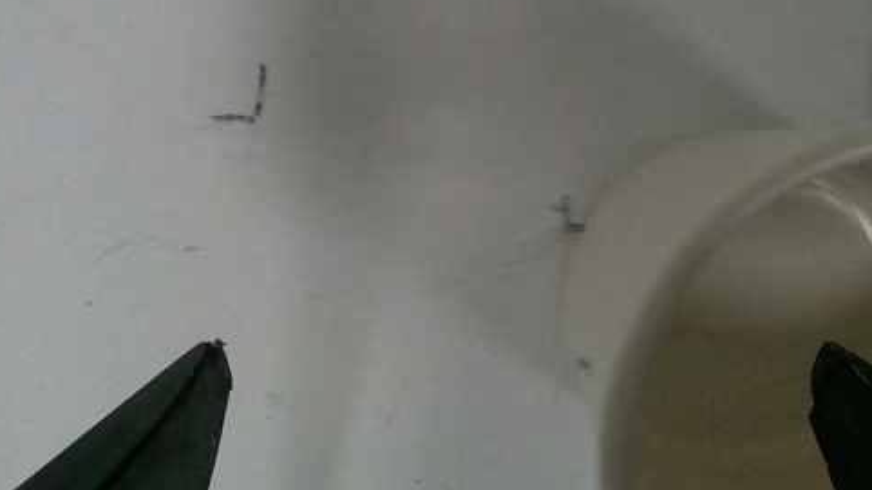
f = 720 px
Tell me the along-axis distance from the gripper's tips to the mug seen at (802,339). Measure in millimeters.
Approx. 57 mm.
In the eye-in-hand camera, how far vertically is the mug seen at (802,339) from the gripper's approach line (millimeters)?
Down by 52 mm.
For the mug seen at (802,339), what's the left/right correction for the gripper (millimeters)?
Right by 81 mm.
